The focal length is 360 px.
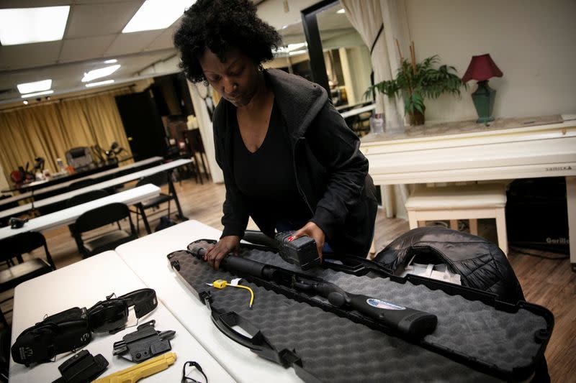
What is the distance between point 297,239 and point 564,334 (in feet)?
5.33

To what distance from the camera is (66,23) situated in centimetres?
389

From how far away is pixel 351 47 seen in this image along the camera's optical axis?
4883 millimetres

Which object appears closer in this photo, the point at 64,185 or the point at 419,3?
the point at 419,3

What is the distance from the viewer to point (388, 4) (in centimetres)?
305

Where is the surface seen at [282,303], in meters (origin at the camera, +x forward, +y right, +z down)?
(1.06, -0.02, 0.33)

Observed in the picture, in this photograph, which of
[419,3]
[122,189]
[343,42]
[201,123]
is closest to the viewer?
[419,3]

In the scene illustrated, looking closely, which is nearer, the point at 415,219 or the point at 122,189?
the point at 415,219

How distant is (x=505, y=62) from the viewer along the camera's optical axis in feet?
9.26

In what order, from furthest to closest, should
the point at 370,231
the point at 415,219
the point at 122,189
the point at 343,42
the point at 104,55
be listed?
the point at 122,189, the point at 104,55, the point at 343,42, the point at 415,219, the point at 370,231

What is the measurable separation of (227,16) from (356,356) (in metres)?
1.00

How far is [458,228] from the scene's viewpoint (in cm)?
301

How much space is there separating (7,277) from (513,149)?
158 inches

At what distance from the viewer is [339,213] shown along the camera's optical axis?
1145 mm

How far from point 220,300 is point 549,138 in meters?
2.26

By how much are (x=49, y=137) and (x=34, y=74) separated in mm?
5471

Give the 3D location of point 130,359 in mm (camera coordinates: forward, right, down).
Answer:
(1019, -444, 475)

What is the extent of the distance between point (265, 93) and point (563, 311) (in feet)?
6.45

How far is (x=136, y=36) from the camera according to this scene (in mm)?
5109

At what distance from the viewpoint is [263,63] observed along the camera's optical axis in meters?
1.31

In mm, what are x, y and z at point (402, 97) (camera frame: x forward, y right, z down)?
(3324, 1057, -868)

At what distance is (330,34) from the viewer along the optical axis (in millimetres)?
4617
